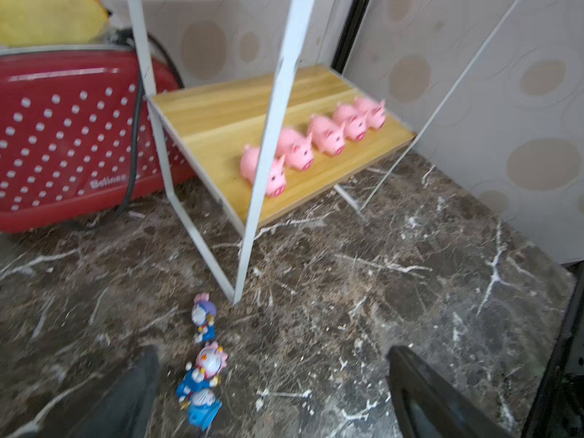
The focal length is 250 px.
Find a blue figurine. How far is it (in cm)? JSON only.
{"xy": [204, 406], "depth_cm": 23.9}
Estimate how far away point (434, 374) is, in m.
0.076
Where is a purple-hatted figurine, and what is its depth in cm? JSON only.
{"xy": [204, 307], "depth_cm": 29.0}
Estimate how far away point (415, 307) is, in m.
0.375
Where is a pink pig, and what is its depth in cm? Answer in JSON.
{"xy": [329, 134], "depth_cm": 26.0}
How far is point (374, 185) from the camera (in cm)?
51.8
